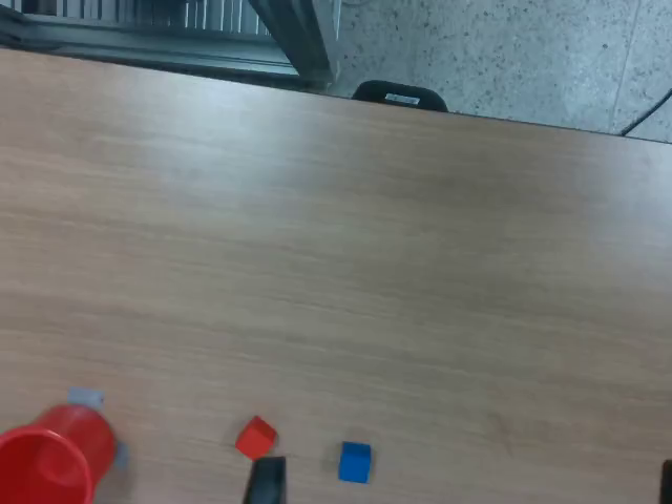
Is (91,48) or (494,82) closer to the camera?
(91,48)

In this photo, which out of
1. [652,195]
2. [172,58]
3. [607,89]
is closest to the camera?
[652,195]

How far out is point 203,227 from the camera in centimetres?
56.7

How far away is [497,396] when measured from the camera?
581 mm

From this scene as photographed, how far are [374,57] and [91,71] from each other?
0.770 meters

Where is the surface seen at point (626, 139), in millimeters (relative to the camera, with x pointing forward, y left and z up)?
(544, -244, 96)

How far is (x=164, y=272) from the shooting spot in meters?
0.575

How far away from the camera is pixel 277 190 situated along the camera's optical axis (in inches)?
22.05

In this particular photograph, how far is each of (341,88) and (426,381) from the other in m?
0.796

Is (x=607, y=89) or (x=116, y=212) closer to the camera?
(x=116, y=212)

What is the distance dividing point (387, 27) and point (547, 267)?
0.798m

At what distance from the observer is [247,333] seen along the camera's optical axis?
22.86 inches

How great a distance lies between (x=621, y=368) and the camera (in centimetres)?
57.3

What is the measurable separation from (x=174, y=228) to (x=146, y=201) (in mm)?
34

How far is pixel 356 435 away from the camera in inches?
23.30

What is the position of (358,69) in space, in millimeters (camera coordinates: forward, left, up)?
(1237, -45, 354)

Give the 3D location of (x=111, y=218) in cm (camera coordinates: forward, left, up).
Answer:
(56.9, 19.7, 3.1)

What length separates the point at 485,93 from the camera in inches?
48.71

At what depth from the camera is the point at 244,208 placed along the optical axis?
1.849 ft

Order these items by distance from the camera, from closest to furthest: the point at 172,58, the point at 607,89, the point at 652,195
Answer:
1. the point at 652,195
2. the point at 172,58
3. the point at 607,89

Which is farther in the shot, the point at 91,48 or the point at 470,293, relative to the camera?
the point at 91,48

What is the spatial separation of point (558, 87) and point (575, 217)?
76.5 centimetres

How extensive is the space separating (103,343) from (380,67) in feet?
2.750
